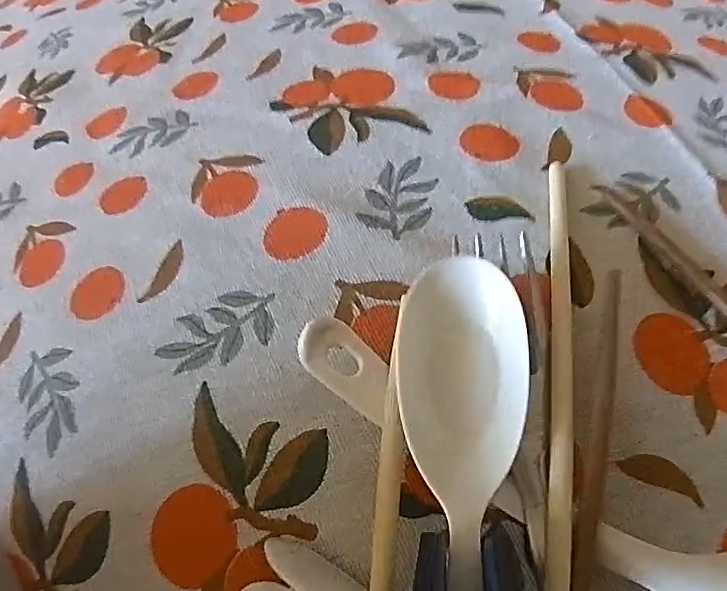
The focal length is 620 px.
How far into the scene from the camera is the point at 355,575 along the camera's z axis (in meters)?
0.136

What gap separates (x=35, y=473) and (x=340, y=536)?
0.097 m

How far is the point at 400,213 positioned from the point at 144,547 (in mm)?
127

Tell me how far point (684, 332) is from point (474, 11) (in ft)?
0.623

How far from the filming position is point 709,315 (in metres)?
0.166

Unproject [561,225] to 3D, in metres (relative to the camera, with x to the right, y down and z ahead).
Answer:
(0.061, -0.023, 0.186)

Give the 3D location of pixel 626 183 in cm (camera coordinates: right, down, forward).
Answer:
(9.0, -4.2, 19.9)

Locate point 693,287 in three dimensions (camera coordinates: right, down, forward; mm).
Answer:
(101, -5, 171)

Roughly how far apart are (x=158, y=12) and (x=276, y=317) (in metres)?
0.234

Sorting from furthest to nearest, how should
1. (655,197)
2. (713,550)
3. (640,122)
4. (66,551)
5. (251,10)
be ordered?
(251,10) > (640,122) > (655,197) > (66,551) > (713,550)

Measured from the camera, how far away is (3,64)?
0.318 meters

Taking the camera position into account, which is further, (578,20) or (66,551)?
(578,20)

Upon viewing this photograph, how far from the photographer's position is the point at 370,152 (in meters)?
0.217

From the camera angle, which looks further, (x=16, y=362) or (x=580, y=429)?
(x=16, y=362)

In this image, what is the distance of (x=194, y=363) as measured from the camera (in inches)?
6.90

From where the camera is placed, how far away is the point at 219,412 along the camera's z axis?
165mm

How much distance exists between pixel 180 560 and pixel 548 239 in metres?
0.142

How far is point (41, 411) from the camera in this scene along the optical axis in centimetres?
17.3

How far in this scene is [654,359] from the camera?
0.159 meters

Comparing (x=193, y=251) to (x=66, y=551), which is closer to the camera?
(x=66, y=551)

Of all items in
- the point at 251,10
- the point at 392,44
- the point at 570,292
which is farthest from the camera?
the point at 251,10

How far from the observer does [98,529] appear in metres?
0.150

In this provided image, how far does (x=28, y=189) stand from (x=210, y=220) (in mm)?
100
